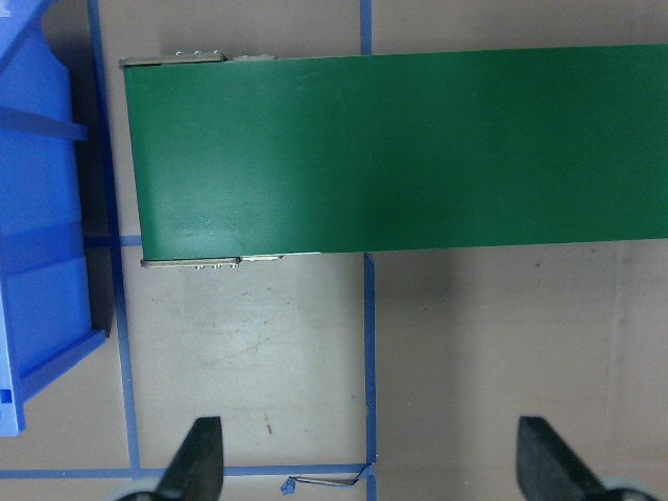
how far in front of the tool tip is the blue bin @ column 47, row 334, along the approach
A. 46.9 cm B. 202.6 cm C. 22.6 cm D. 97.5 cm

C

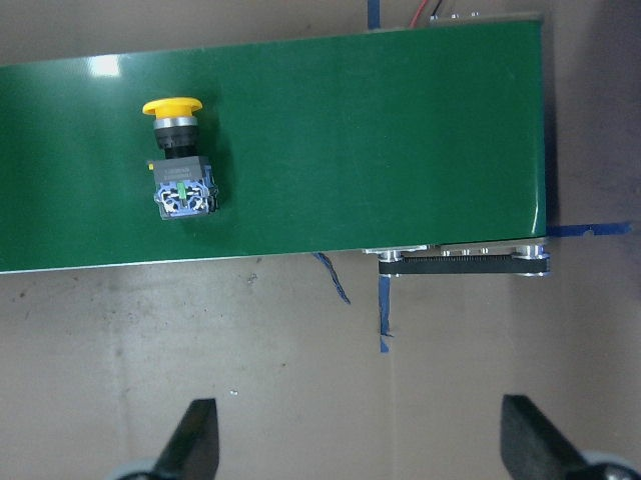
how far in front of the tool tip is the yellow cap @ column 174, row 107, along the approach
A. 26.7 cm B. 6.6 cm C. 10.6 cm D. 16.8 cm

D

